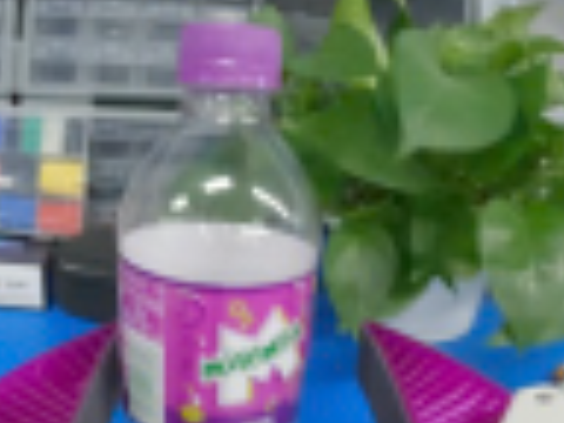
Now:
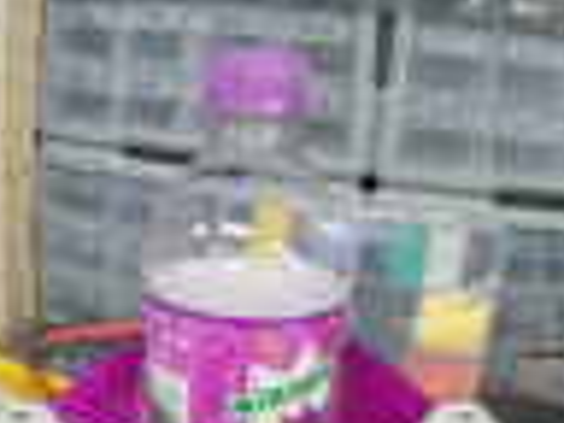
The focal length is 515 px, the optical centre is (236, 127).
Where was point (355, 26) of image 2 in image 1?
[3, 4]
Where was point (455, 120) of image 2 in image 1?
[63, 56]
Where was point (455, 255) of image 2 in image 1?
[58, 133]
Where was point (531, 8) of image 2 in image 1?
out of view
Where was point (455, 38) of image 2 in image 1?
[61, 6]
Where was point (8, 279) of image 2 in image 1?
out of view
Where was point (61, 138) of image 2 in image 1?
out of view
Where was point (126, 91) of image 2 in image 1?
out of view
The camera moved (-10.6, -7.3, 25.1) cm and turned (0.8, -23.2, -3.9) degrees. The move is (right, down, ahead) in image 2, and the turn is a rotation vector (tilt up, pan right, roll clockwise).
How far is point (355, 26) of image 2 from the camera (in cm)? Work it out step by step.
Same point in image 1: (3, 4)
Lens distortion: too large to triangulate
Estimated depth ≈ 34.4 cm
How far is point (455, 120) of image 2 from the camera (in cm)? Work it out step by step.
Same point in image 1: (63, 56)
Lens distortion: too large to triangulate
Estimated depth ≈ 33.2 cm
